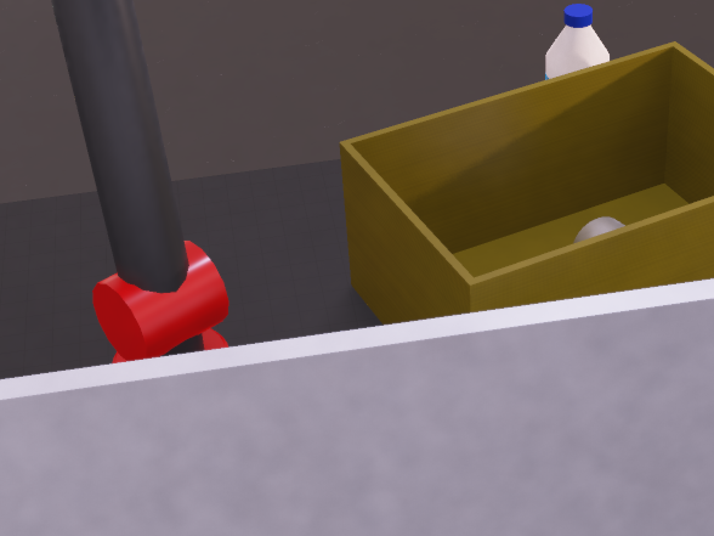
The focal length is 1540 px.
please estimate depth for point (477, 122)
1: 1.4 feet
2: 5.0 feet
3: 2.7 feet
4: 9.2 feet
2
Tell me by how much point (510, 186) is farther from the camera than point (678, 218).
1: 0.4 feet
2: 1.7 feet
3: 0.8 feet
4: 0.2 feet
3
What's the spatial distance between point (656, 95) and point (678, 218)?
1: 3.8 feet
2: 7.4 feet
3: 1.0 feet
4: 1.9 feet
3
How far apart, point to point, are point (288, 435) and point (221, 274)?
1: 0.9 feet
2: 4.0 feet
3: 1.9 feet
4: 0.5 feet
3
